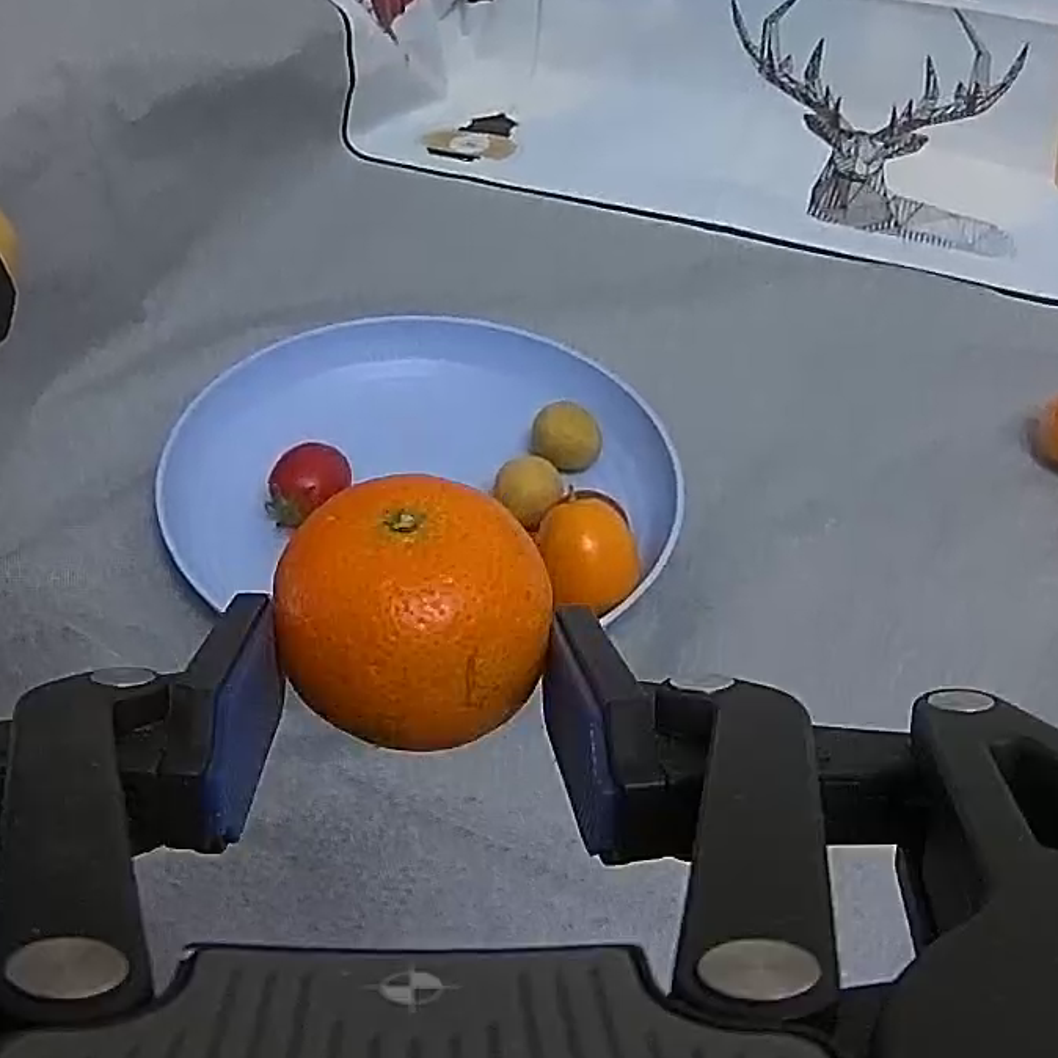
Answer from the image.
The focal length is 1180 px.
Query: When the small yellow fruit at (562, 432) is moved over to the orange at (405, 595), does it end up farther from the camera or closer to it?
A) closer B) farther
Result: A)
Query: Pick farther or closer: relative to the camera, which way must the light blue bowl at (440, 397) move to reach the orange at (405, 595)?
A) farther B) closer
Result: B)
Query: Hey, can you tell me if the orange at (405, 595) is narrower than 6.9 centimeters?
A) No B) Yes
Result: B)
